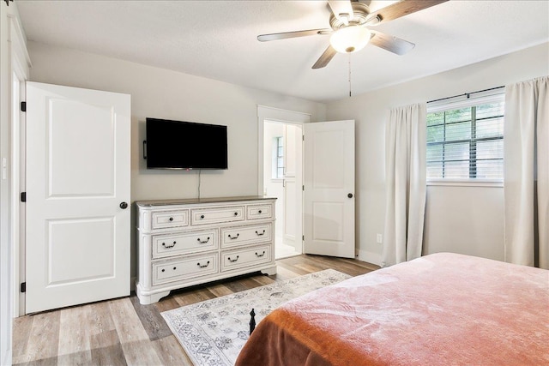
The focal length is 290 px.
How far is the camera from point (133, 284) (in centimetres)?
304

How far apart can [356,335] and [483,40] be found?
288 centimetres

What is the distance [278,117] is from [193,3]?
2.31 m

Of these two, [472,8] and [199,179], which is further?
[199,179]

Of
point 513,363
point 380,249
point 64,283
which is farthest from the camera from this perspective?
point 380,249

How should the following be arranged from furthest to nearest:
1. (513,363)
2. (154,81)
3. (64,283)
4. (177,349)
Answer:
(154,81)
(64,283)
(177,349)
(513,363)

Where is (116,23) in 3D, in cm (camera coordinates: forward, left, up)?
(231, 128, 129)

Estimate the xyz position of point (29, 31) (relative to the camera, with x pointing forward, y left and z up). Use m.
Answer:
(2.42, 2.07, 1.29)

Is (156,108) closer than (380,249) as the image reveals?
Yes

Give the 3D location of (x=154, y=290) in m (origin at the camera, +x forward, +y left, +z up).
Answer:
(2.76, 1.15, -1.03)

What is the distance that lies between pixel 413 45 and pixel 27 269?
3588 millimetres

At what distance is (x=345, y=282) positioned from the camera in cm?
157

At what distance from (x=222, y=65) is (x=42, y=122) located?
1.78m

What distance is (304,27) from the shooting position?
93.1 inches

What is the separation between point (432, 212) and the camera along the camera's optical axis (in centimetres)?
346

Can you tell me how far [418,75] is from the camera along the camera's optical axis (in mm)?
3518

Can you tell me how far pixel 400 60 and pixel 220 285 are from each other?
10.4 ft

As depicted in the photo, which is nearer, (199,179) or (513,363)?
(513,363)

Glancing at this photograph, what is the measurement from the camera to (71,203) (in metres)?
2.63

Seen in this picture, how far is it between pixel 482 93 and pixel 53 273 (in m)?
4.55

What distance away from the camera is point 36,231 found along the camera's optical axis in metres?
2.49

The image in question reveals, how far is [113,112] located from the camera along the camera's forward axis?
280 cm

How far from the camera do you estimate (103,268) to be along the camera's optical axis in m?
2.76
